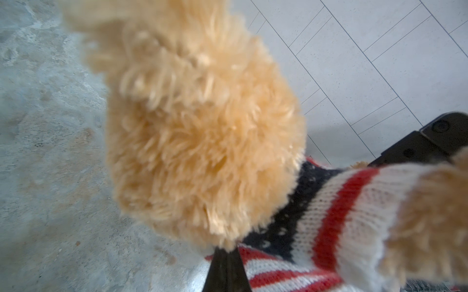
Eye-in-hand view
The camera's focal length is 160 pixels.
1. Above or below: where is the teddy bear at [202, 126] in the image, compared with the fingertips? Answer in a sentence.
In the image, the teddy bear at [202, 126] is above the fingertips.
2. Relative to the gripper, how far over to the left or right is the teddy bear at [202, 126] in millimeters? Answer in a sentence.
The lateral offset of the teddy bear at [202, 126] from the gripper fingertips is 7 mm left.
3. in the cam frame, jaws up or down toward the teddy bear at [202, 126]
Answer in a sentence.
To line up on the teddy bear at [202, 126], the camera view shows the gripper should go up.
